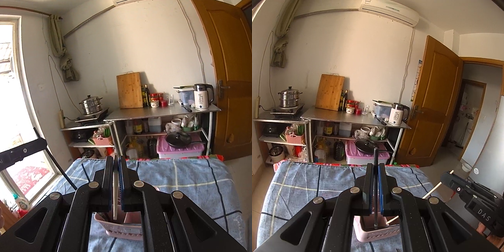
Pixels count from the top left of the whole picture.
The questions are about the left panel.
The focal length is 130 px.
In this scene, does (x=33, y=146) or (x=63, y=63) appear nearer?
(x=33, y=146)

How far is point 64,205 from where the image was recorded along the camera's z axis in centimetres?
5.8

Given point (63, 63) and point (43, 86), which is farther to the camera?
point (63, 63)

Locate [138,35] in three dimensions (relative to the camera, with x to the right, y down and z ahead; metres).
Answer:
(0.185, -1.136, 1.278)

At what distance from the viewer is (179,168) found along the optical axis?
477 millimetres

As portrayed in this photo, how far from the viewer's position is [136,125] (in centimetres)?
158.5

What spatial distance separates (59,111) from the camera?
1462 mm

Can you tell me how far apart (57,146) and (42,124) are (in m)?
0.358

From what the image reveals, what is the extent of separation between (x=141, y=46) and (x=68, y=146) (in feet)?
5.420

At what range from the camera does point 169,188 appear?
39.7 cm

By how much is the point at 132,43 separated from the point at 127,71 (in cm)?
38.5

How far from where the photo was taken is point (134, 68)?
1465 mm

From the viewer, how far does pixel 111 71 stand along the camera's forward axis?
1546 millimetres

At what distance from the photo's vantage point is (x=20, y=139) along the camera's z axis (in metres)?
2.985

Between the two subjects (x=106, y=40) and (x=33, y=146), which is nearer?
(x=33, y=146)

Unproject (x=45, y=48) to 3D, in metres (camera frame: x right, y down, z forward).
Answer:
(-1.019, -1.021, 1.148)

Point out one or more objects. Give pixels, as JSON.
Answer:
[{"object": "pale chopstick", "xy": [115, 197]}]

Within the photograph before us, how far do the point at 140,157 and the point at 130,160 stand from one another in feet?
3.636
